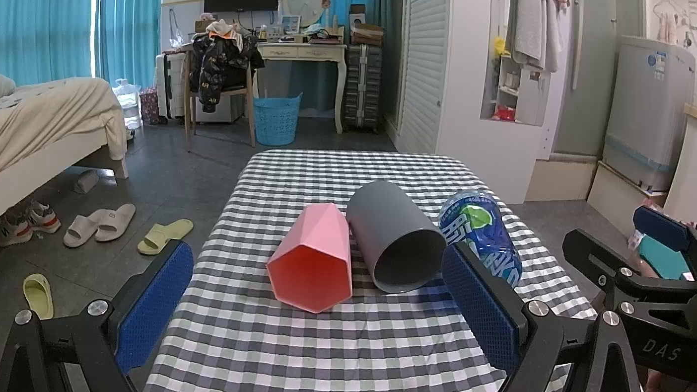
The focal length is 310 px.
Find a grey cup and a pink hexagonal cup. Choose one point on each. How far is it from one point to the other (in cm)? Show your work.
Grey cup: at (389, 227), depth ≈ 23.9 cm
Pink hexagonal cup: at (309, 272), depth ≈ 21.6 cm
Gap across the image ≈ 7.1 cm
Depth gap = 23.9 - 21.6 = 2.3 cm
Straight-line distance = √(gap across the image² + depth gap²) = √(7.1² + 2.3²) = 7.5 cm
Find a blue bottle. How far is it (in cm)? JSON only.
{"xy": [469, 218], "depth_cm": 24.9}
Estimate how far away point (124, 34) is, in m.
2.774
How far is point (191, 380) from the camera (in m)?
0.155
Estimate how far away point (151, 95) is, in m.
2.559
